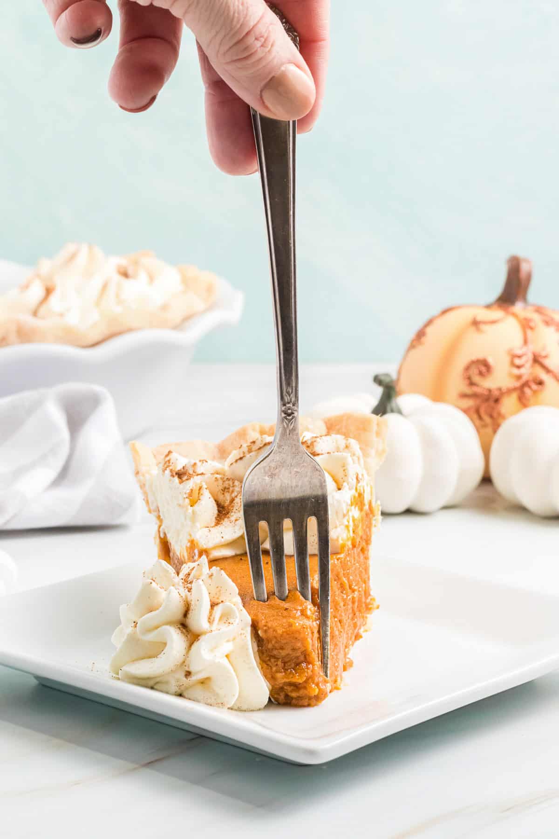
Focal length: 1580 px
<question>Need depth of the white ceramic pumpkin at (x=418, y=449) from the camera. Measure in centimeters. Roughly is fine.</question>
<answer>59 cm.</answer>
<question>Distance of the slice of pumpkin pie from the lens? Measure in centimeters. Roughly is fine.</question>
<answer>42 cm.</answer>
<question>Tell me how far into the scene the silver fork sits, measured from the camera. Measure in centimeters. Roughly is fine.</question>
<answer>42 cm.</answer>
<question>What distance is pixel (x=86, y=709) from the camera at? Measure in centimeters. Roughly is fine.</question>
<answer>39 cm.</answer>
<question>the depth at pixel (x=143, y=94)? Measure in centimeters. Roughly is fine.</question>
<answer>51 cm.</answer>
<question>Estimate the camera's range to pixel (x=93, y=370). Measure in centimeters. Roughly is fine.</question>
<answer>65 cm.</answer>
